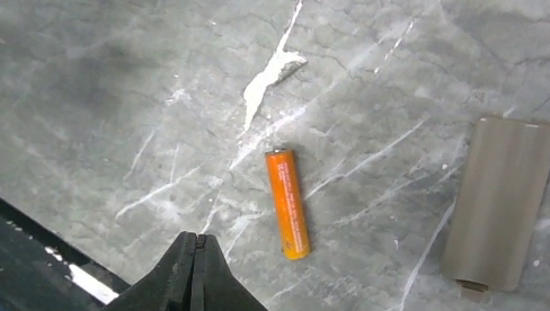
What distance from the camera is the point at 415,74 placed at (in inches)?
6.73

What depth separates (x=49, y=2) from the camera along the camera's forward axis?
8.05 inches

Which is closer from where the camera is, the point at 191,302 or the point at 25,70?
the point at 191,302

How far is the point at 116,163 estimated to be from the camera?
21.6 centimetres

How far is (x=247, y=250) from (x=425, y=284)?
0.232 feet

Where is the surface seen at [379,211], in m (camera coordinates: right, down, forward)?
(0.038, 0.021, 0.186)

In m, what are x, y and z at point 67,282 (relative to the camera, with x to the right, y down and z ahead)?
(-0.109, 0.067, 0.243)

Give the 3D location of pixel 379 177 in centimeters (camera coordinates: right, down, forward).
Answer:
(3.7, 0.8, 18.3)

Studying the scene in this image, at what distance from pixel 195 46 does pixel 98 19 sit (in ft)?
0.150

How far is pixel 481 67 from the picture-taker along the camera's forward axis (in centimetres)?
16.5

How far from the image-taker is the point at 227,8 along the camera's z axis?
0.183m

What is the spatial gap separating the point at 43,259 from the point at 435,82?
0.674 feet

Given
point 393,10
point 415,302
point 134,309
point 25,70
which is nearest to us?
point 134,309

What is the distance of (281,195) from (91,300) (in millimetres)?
126

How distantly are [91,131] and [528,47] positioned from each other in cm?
17.0

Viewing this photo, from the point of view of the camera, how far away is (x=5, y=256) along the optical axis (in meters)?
0.252

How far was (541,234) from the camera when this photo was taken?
0.566 feet

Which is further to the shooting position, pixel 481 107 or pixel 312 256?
pixel 312 256

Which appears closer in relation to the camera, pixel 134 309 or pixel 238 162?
pixel 134 309

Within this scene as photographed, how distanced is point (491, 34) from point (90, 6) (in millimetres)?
150

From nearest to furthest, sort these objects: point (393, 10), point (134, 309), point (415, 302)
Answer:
point (134, 309) < point (393, 10) < point (415, 302)

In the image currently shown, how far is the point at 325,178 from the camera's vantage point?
0.620ft

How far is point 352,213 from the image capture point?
189 mm
